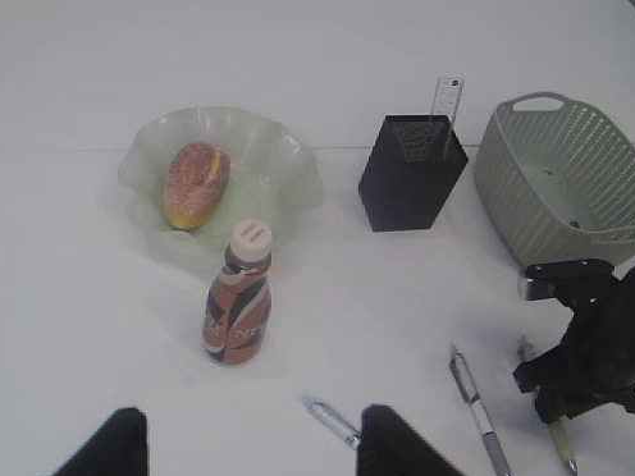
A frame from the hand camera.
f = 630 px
**Question:** Length of the bread (longest side)?
A: 9.8 cm
B: 15.4 cm
C: 24.3 cm
D: 38.1 cm
**Answer:** A: 9.8 cm

**Question:** Can I get the width of the black pen holder?
A: 1.0 cm
B: 2.0 cm
C: 4.3 cm
D: 9.2 cm
**Answer:** D: 9.2 cm

**Question:** Would you say the bread is wider than 3 cm?
A: Yes
B: No
**Answer:** A: Yes

